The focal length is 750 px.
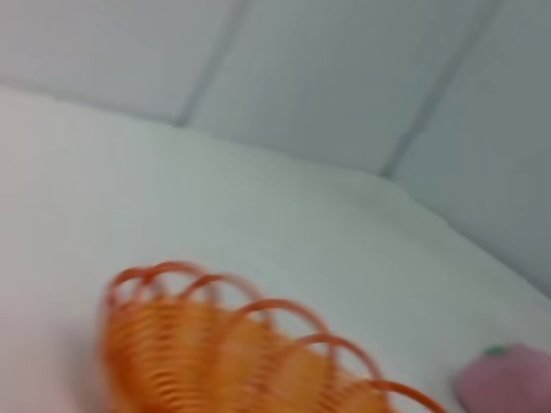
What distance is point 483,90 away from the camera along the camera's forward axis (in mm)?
877

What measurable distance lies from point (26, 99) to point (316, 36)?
11.57 inches

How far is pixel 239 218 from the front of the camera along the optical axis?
0.494m

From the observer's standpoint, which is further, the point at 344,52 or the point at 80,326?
the point at 344,52

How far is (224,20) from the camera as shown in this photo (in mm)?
595

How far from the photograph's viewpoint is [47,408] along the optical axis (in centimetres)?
24.3

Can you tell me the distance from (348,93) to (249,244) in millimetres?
346

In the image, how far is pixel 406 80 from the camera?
825mm

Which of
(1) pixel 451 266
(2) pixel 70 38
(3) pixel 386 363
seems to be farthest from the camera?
(1) pixel 451 266

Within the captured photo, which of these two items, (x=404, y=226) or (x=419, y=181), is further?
(x=419, y=181)

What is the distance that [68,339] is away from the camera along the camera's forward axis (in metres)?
0.280

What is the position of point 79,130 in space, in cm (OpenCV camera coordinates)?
(-12.4, -4.9, 47.7)

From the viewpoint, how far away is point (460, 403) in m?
0.437

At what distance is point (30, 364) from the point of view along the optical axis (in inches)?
10.05

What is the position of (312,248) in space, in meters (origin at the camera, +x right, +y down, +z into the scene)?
(0.026, 0.029, 0.525)

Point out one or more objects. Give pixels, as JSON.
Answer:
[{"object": "basket", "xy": [264, 388]}]

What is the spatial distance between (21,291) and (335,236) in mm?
326

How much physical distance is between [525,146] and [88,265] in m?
0.643
